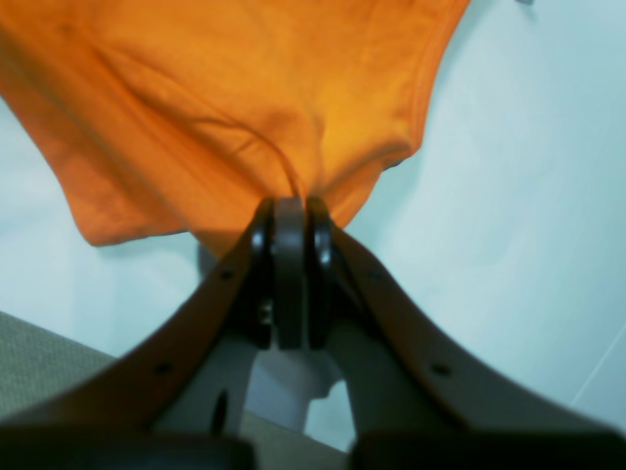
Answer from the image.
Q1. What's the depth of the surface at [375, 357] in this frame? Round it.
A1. approximately 0.07 m

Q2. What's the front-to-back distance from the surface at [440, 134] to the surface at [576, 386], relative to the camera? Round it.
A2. approximately 0.10 m

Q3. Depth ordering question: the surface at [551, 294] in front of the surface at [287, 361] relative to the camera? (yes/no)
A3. no

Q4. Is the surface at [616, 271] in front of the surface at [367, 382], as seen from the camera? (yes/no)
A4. no

